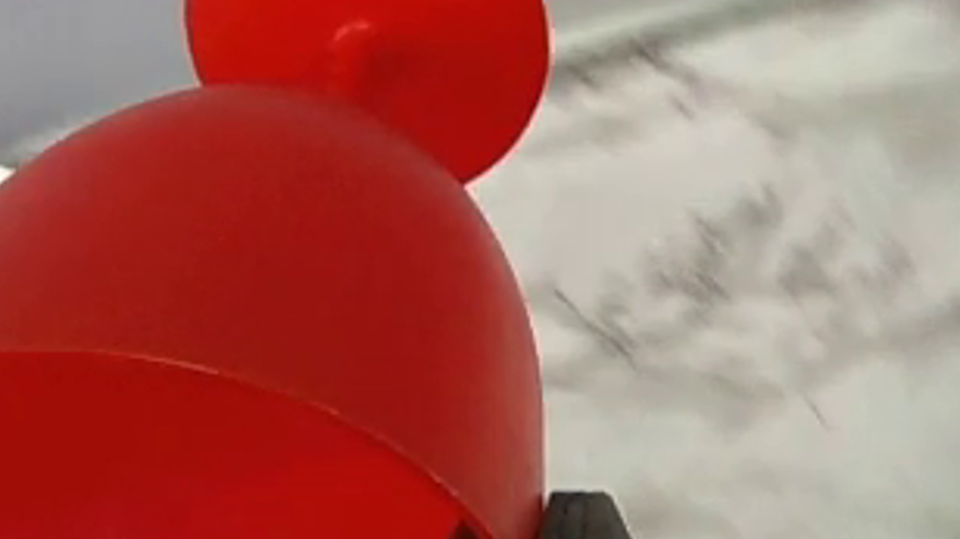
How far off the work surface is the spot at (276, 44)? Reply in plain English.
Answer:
Measured up from the work surface, the spot at (276, 44) is at 25.7 cm.
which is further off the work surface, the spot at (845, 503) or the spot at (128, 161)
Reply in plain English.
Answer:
Of the spot at (845, 503) and the spot at (128, 161), the spot at (128, 161) is higher.
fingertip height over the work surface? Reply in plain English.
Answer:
The tool tip's height over the work surface is 31.5 cm.
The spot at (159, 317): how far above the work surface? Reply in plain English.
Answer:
Measured up from the work surface, the spot at (159, 317) is at 36.6 cm.
